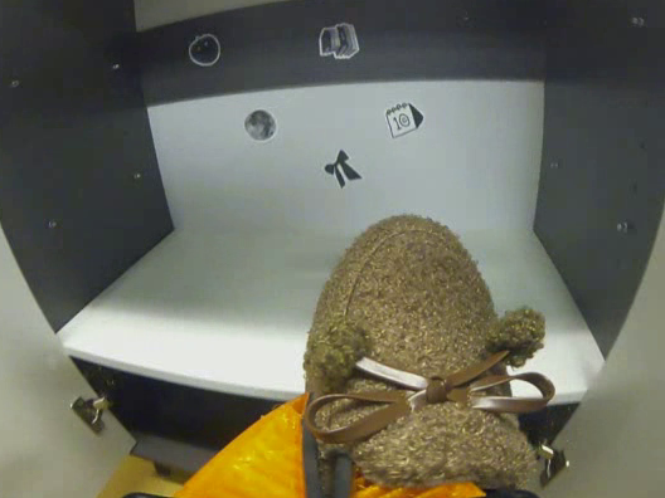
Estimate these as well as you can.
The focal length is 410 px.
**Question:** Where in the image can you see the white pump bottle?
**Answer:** The camera can't see the white pump bottle from here.

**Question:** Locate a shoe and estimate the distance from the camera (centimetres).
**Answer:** 417,345, 12.8 centimetres

